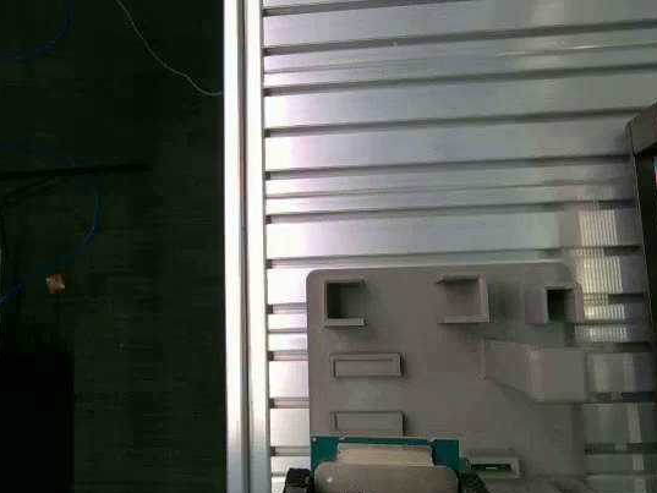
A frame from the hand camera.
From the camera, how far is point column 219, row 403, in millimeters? The depth is 1203 millimeters.
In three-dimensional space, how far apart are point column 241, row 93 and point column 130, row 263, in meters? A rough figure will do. 0.97 meters
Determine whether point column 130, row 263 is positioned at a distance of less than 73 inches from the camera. yes
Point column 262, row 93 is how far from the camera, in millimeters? About 446 millimeters.
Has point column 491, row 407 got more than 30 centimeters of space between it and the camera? yes
